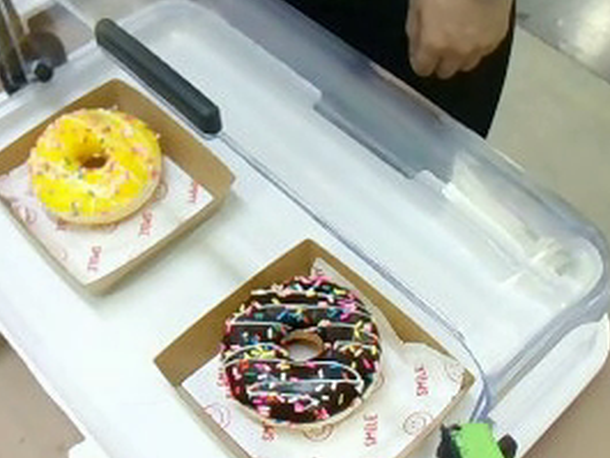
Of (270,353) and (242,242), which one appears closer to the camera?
(270,353)

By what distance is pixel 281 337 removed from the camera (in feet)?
1.586

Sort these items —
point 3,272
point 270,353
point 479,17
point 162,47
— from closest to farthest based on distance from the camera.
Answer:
point 162,47
point 270,353
point 3,272
point 479,17

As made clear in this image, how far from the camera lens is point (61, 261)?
0.541 metres

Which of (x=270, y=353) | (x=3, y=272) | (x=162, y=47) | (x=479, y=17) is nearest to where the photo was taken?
(x=162, y=47)

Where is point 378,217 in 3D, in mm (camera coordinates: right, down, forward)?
(33, -5, 372)

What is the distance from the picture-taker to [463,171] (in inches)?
15.89

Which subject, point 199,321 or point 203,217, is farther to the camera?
point 203,217

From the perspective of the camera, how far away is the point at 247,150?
0.386 metres

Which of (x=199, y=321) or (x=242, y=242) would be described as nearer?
(x=199, y=321)

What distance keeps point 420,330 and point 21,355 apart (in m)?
0.246

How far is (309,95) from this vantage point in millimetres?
424

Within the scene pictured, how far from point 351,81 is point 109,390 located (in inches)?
9.36

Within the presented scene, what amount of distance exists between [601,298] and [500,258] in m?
0.057

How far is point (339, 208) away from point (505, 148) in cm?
136.2

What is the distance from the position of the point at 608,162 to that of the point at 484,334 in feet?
4.669

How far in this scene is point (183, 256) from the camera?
556 mm

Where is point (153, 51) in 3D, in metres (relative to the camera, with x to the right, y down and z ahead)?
(-0.080, -0.093, 0.429)

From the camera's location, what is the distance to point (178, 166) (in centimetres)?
59.9

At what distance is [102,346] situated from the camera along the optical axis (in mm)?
517

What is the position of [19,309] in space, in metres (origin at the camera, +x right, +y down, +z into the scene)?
(-0.189, 0.055, 0.531)

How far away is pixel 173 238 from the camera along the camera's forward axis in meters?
0.552

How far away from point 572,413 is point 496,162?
0.187 meters
